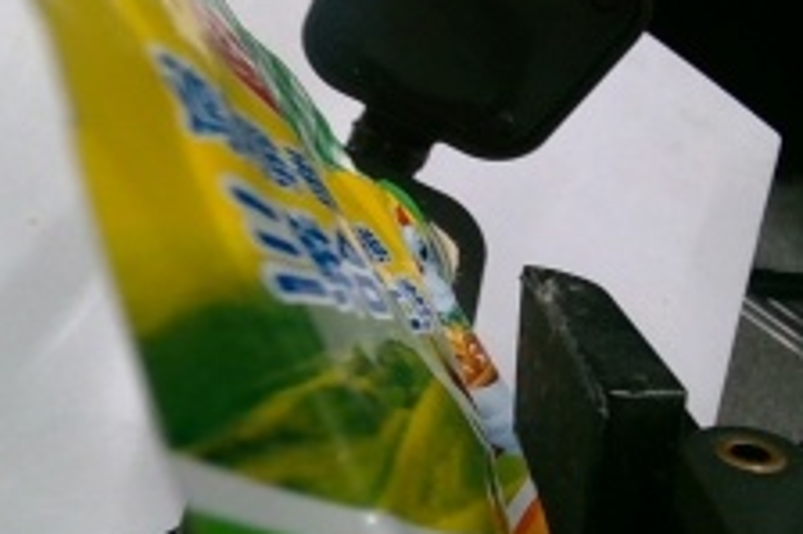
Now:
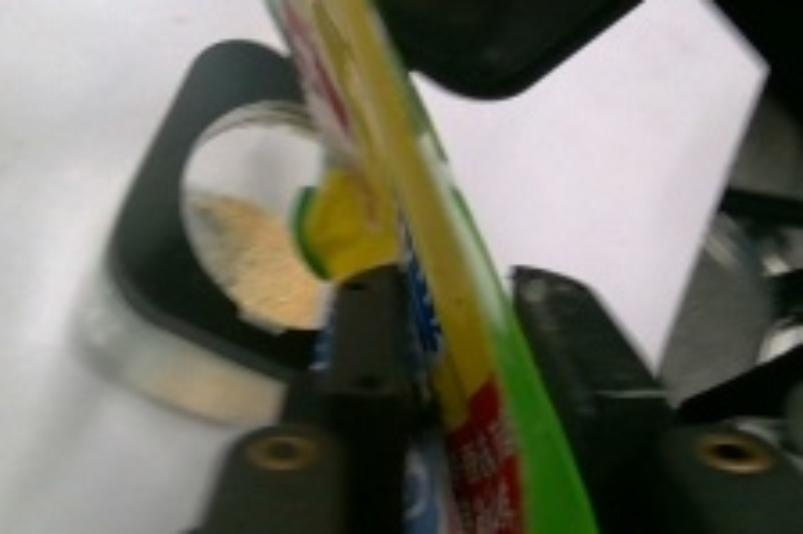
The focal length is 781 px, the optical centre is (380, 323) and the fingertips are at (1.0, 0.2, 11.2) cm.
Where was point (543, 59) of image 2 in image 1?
[553, 112]
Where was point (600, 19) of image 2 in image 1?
[595, 71]
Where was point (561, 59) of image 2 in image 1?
[568, 111]
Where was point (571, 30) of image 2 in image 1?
[573, 84]
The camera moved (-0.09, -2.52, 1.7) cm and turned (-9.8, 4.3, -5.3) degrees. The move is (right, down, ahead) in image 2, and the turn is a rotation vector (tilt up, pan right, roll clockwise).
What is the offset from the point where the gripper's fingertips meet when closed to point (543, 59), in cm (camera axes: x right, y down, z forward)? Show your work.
Same point in image 1: (553, 112)
Lens distortion: small
With the camera's turn undone = (553, 112) rotated by (9.8, -4.3, 5.3) degrees = (527, -20)
Disparity in y = -20 − 59 = -79 px
Pixels from centre = -20 − 323 = -343 px
Depth = (focal length × move down − pixels from centre × move ahead) ÷ disparity = (781 × (-2.52) − (-343) × 1.7) ÷ (-79) = (-1968.12 − (-583.1)) ÷ (-79) = -1385.02 ÷ (-79) = 17.5 cm
Right of the camera = (x − centre x) × depth ÷ focal length = (543 − 380) × 17.5 ÷ 781 = 3.7 cm
Down from the camera = (y − centre y) × depth ÷ focal length = (59 − 323) × 17.5 ÷ 781 = -5.9 cm
From the fingertips = (right, down, depth) − fingertips = (3.7, -5.9, 17.5) − (1.0, 0.2, 11.2) = (2.7, -6.1, 6.3) cm
Would closing now pinch that exact spot? no
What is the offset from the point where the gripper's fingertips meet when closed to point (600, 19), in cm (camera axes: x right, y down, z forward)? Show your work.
Same point in image 1: (595, 71)
Lens distortion: small
With the camera's turn undone = (595, 71) rotated by (9.8, -4.3, 5.3) degrees = (576, -60)
Disparity in y = -60 − 19 = -79 px
Pixels from centre = -60 − 323 = -383 px
Depth = (focal length × move down − pixels from centre × move ahead) ÷ disparity = (781 × (-2.52) − (-383) × 1.7) ÷ (-79) = (-1968.12 − (-651.1)) ÷ (-79) = -1317.02 ÷ (-79) = 16.7 cm
Right of the camera = (x − centre x) × depth ÷ focal length = (600 − 380) × 16.7 ÷ 781 = 4.7 cm
Down from the camera = (y − centre y) × depth ÷ focal length = (19 − 323) × 16.7 ÷ 781 = -6.5 cm
From the fingertips = (right, down, depth) − fingertips = (4.7, -6.5, 16.7) − (1.0, 0.2, 11.2) = (3.7, -6.7, 5.5) cm
Would closing now pinch that exact spot? no
